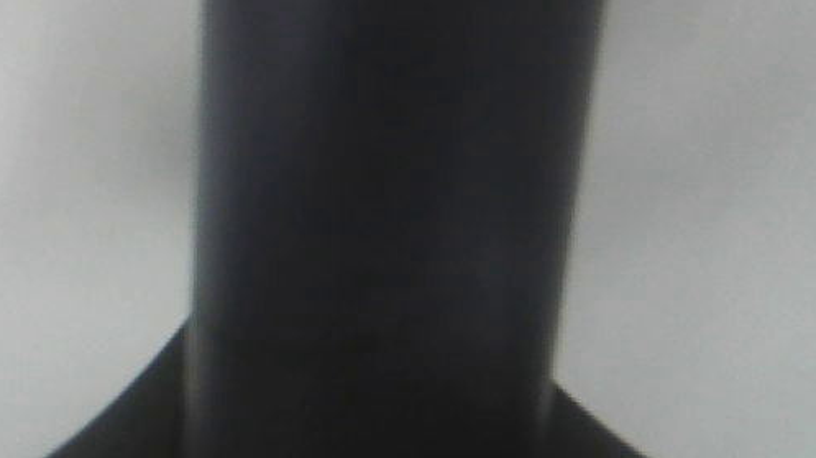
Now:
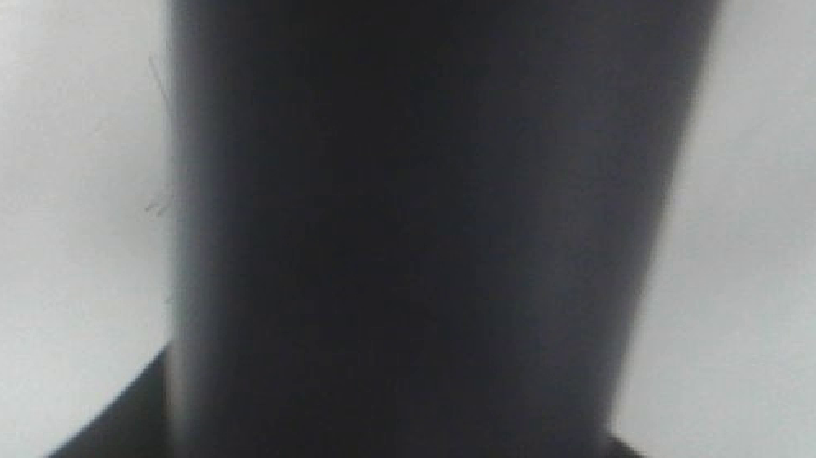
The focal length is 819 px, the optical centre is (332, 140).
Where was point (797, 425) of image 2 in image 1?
[648, 212]
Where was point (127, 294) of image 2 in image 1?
[38, 17]
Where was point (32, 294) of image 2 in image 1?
out of view
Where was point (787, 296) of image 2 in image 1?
[645, 86]
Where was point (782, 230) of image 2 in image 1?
[643, 23]
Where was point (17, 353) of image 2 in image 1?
out of view
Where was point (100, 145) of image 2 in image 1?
out of view
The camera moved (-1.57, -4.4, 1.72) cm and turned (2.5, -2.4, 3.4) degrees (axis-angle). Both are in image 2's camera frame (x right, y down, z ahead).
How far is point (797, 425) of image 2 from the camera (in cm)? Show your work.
Match in image 1: (648, 212)
Lens distortion: small
Corrected for the turn = (648, 212) rotated by (-2.5, 2.4, -3.4) degrees = (694, 229)
Disparity in y = 229 − 425 = -196 px
Pixels from centre = 229 − 140 = 89 px
Depth = (focal length × move down − pixels from centre × move ahead) / disparity = (819 × (-4.4) − 89 × 1.72) / (-196) = (-3603.6 − 153.08) / (-196) = -3756.68 / (-196) = 19.2 cm
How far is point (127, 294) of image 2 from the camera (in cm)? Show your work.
Match in image 1: (38, 17)
Lens distortion: small
Corrected for the turn = (38, 17) rotated by (-2.5, 2.4, -3.4) degrees = (72, 71)
Disparity in y = 71 − 294 = -223 px
Pixels from centre = 71 − 140 = -69 px
Depth = (focal length × move down − pixels from centre × move ahead) / disparity = (819 × (-4.4) − (-69) × 1.72) / (-223) = (-3603.6 − (-118.68)) / (-223) = -3484.92 / (-223) = 15.6 cm
